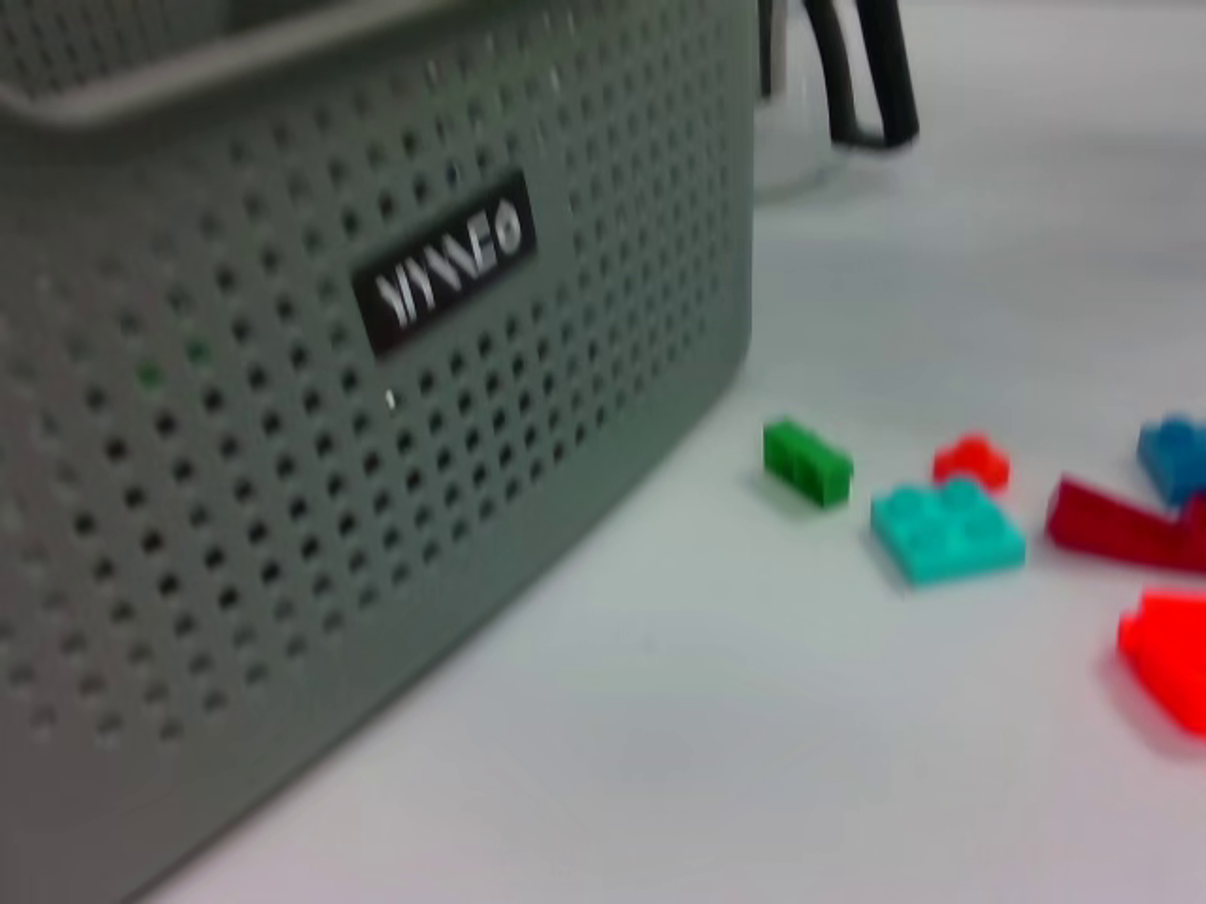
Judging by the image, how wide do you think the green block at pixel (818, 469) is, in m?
Around 0.017 m across.
